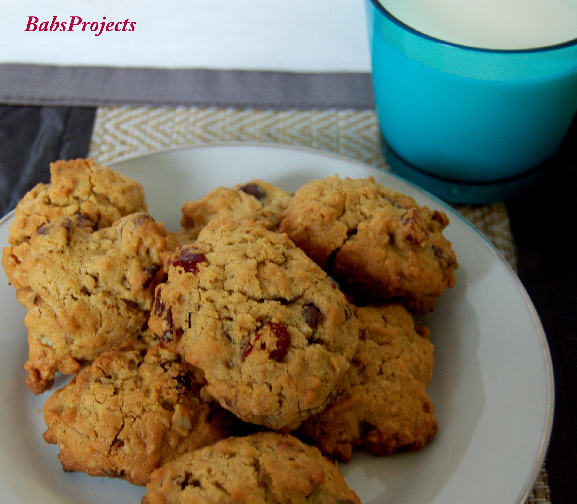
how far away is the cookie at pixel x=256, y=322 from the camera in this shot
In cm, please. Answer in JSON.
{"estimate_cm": 27.0}

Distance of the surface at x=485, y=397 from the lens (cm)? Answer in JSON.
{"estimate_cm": 29.0}

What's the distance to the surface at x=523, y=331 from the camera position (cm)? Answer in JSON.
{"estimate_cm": 30.0}

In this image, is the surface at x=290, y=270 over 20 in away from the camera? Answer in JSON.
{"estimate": false}

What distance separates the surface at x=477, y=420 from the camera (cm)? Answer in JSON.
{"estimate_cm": 28.6}

